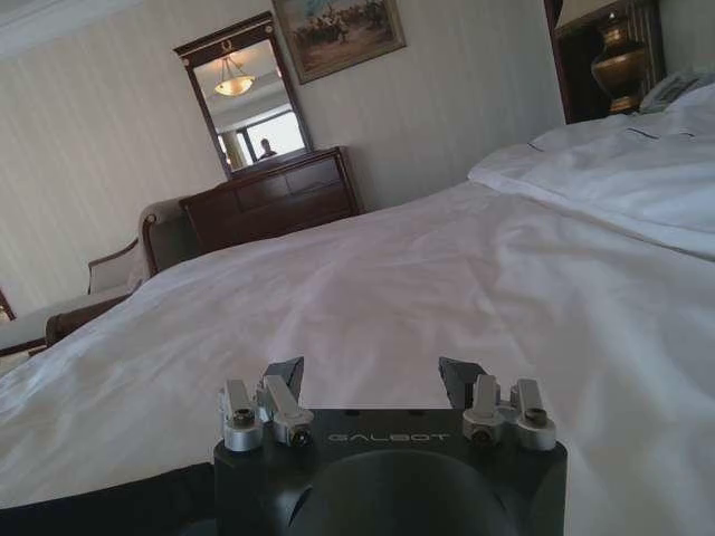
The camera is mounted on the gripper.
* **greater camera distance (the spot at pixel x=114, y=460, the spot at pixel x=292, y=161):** the spot at pixel x=292, y=161
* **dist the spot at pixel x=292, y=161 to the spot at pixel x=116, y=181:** 5 feet
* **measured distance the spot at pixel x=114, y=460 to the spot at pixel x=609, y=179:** 2 feet
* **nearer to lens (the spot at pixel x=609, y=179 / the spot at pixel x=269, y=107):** the spot at pixel x=609, y=179
